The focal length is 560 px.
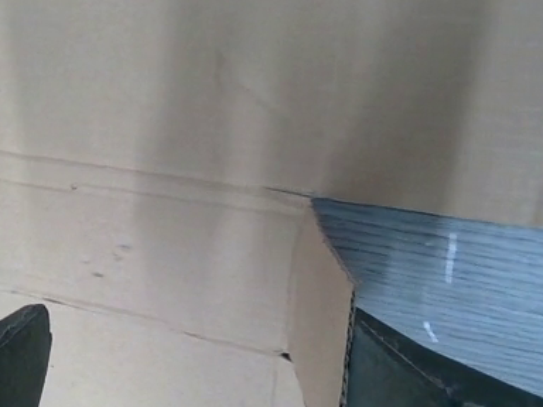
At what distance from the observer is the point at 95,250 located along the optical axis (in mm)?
203

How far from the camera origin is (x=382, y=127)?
165 mm

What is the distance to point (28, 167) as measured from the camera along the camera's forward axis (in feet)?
0.65

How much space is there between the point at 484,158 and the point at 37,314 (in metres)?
0.13

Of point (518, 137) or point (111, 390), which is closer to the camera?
point (518, 137)

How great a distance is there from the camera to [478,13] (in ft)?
0.49

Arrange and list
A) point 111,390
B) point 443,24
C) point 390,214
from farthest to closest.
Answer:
point 111,390 → point 390,214 → point 443,24

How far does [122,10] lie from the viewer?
0.557 feet

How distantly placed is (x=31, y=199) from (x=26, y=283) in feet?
0.13

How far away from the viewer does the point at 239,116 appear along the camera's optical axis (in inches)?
6.81

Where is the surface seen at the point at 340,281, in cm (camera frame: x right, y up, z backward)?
(1.8, -2.1, -14.7)

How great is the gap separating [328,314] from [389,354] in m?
0.05

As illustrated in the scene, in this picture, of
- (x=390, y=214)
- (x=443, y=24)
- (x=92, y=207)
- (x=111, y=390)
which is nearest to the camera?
(x=443, y=24)

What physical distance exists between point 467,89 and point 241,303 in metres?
0.10

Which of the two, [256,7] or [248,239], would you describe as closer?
[256,7]

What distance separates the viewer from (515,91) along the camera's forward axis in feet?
0.51

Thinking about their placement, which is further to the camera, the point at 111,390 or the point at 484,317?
the point at 111,390

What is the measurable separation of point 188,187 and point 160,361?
0.08 meters

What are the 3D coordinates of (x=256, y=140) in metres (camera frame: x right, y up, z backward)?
(-0.005, 0.019, -0.174)

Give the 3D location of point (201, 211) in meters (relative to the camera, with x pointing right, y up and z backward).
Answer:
(-0.024, -0.003, -0.187)

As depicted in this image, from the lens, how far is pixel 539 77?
0.15 metres

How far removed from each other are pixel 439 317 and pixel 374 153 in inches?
2.24

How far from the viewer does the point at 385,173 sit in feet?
0.56
